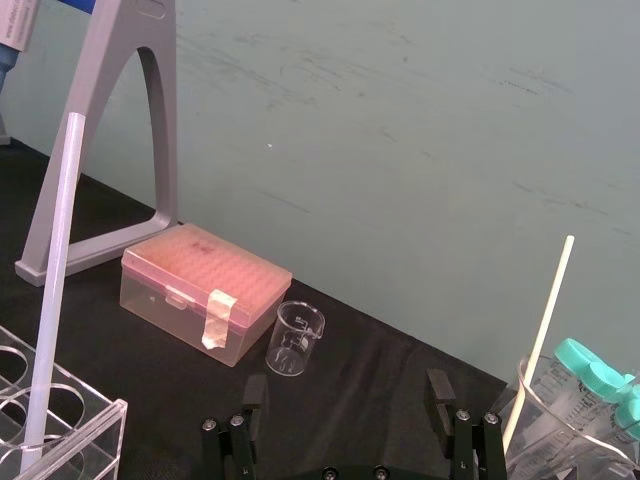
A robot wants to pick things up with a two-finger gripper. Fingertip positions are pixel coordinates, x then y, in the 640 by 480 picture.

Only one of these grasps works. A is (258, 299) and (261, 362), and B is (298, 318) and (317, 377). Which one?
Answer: B

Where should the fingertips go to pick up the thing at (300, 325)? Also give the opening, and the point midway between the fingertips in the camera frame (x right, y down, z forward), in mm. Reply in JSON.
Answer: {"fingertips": [[261, 368], [333, 339]], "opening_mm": 79, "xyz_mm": [-19, 86, 317]}

